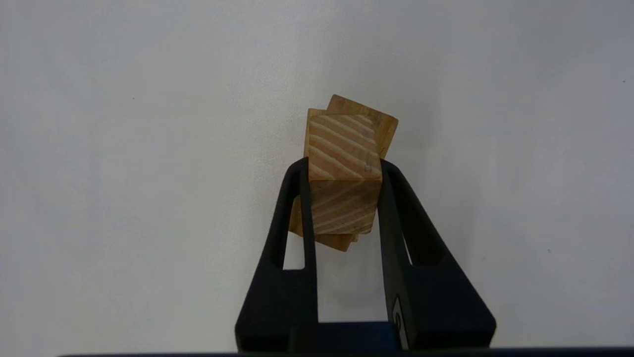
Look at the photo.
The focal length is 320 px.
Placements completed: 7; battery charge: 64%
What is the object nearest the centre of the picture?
A wooden block
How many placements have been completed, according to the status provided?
According to the status, 7 placements have been completed.
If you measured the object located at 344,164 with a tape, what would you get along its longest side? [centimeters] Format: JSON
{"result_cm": 4.9}
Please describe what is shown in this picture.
A black gripper holds a wooden block above other pieces of wood on a pale, plain surface.
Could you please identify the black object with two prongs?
It is a gripper.
